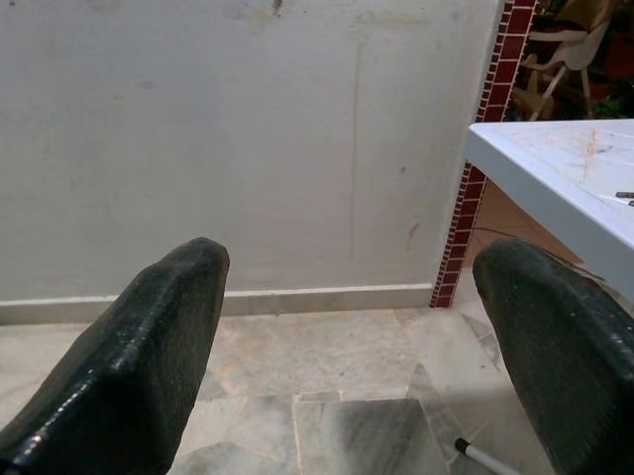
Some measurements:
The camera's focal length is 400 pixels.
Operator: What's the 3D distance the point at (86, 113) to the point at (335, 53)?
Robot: 57.3 cm
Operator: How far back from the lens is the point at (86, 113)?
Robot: 90.0 cm
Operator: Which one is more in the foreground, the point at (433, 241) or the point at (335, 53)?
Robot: the point at (335, 53)
